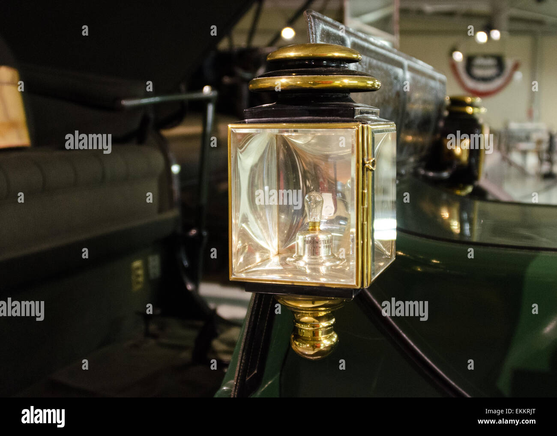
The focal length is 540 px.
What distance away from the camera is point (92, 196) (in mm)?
1867

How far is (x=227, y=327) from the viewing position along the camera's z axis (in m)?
2.26

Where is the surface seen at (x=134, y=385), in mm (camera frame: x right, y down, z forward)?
(-463, 537, 1722)

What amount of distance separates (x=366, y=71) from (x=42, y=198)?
107cm

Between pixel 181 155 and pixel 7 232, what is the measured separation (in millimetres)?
2030

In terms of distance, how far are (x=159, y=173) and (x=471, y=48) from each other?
47.3 ft

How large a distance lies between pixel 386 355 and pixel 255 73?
329 centimetres

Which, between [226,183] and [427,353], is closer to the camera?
[427,353]

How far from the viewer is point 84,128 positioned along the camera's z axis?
7.72 feet

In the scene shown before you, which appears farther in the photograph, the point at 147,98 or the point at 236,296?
the point at 236,296

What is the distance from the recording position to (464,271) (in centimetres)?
93

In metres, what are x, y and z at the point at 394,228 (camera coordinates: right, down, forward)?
(0.19, 0.02, 0.89)

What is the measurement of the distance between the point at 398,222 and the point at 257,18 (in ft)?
11.1

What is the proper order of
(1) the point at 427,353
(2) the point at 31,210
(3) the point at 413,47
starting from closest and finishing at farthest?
(1) the point at 427,353
(2) the point at 31,210
(3) the point at 413,47

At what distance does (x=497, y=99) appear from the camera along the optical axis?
50.0ft

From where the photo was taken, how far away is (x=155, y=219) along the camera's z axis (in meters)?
2.19

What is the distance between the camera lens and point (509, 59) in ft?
47.4

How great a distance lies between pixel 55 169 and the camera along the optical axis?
1.67m

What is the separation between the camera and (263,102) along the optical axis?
3441mm

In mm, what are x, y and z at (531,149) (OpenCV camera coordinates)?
(5284, -1434, 11180)

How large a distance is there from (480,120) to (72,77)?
1.62m

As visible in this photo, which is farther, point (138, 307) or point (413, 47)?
point (413, 47)

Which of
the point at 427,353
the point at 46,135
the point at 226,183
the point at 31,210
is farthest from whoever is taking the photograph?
the point at 226,183
